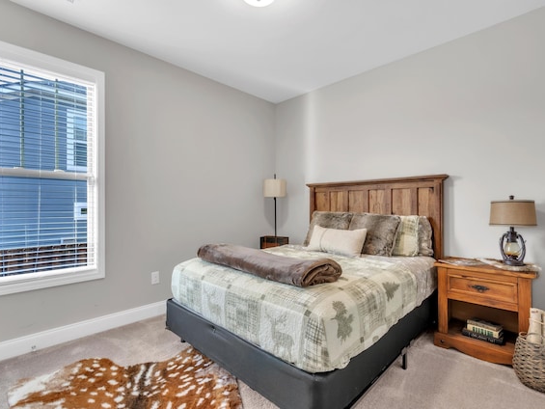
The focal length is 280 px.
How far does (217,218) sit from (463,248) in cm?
256

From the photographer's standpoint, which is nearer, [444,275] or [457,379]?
[457,379]

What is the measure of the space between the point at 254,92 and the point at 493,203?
2918mm

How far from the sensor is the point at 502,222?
210 cm

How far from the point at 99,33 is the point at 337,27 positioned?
2.09 metres

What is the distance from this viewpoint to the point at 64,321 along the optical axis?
231 centimetres

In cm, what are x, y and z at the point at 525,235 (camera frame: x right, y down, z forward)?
(200, 25, 231)

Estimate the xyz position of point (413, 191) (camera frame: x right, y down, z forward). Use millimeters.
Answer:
(1406, -129, 2880)

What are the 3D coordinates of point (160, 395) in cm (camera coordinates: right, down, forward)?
(-66, 112, 164)

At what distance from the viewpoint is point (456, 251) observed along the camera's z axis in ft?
8.75

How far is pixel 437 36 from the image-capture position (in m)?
2.59

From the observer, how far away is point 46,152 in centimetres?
224

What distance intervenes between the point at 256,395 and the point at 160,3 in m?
2.78

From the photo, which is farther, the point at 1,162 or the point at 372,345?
the point at 1,162

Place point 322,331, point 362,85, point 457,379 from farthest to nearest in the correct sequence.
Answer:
point 362,85 > point 457,379 > point 322,331

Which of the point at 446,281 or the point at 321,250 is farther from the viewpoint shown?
the point at 321,250

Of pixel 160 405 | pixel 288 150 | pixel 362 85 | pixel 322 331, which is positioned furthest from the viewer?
pixel 288 150

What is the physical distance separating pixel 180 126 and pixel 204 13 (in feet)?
3.93

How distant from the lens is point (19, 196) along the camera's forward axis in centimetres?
212

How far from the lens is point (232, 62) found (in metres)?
3.00

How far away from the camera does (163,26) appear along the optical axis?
239 centimetres

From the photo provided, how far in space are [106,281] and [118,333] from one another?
0.47 m

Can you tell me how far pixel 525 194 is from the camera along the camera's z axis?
232 centimetres
